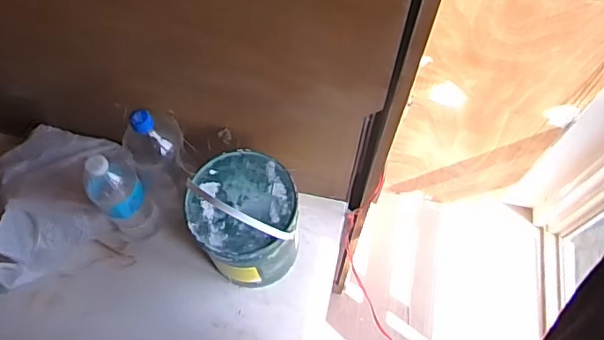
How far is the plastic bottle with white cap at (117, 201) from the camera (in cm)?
83.1
